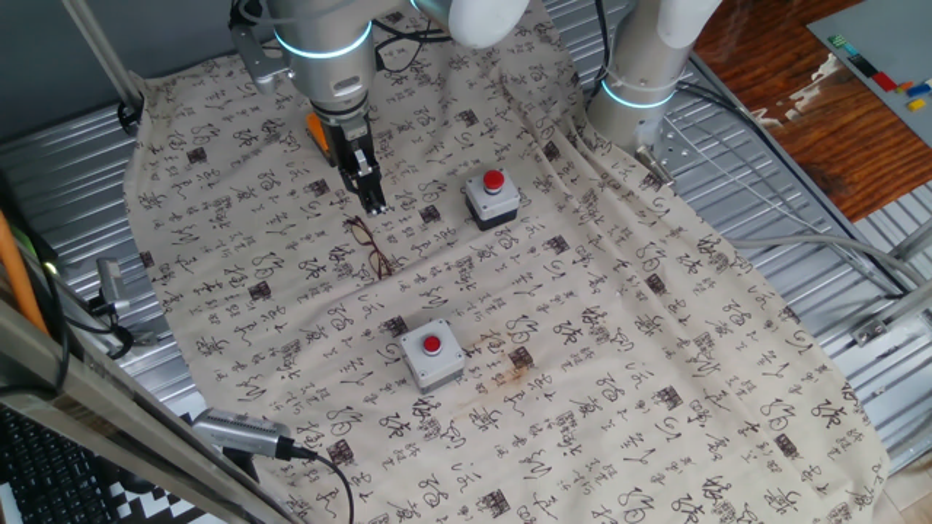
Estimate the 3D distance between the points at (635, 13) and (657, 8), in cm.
5.8
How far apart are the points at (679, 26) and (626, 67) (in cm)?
11.4
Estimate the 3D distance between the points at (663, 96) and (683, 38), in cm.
12.5
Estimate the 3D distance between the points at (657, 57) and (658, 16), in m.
0.080
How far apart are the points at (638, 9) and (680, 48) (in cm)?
8.8
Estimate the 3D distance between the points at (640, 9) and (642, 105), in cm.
17.3
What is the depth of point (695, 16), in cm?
91.9
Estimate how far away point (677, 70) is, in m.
1.027
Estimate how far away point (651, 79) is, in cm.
102.5
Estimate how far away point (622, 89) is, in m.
1.063
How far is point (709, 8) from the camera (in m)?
0.921
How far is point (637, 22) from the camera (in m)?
0.963
